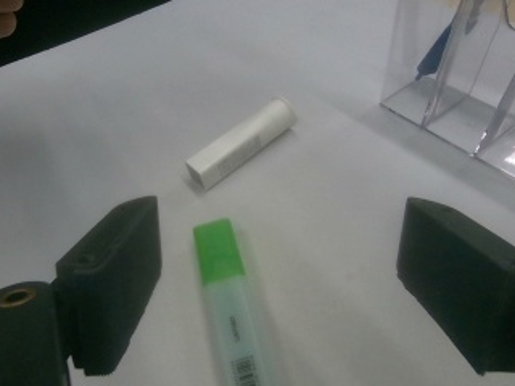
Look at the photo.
Tell me the width of the green cap in the real world. Measure in cm. Round it.
=> About 2 cm
Identify the one closer to the camera: the green-capped highlighter or the organizer.
=> The green-capped highlighter
What is the depth value of the green cap, in cm? Round it.
=> About 19 cm
